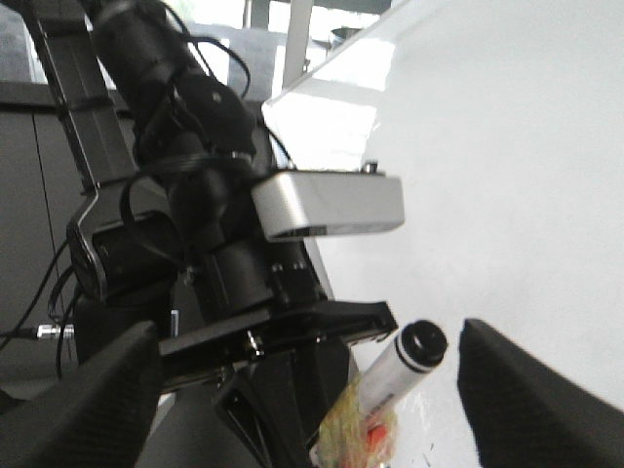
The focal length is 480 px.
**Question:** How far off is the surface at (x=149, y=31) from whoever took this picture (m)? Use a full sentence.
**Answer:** In this image, the depth of the surface at (x=149, y=31) is roughly 0.294 m.

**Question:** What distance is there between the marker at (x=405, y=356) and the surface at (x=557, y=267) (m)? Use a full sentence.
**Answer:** The 3D distance between the marker at (x=405, y=356) and the surface at (x=557, y=267) comes to 0.274 m.

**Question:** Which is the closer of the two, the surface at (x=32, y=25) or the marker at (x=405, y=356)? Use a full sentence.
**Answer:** Looking at the surface at (x=32, y=25) and the marker at (x=405, y=356), what sits nearer the lens is the marker at (x=405, y=356).

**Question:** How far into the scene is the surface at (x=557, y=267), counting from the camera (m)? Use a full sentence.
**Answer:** The picture puts the surface at (x=557, y=267) at a depth of 0.377 m.

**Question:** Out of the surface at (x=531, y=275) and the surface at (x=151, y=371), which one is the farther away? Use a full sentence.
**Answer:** Of the surface at (x=531, y=275) and the surface at (x=151, y=371), the more distant from the viewpoint is the surface at (x=531, y=275).

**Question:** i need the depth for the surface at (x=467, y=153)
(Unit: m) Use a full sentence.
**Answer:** Measured from the camera, the surface at (x=467, y=153) is 0.511 m away.

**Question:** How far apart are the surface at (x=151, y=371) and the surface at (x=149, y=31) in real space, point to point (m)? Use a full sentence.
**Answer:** The straight-line distance between the surface at (x=151, y=371) and the surface at (x=149, y=31) is 0.249 m.

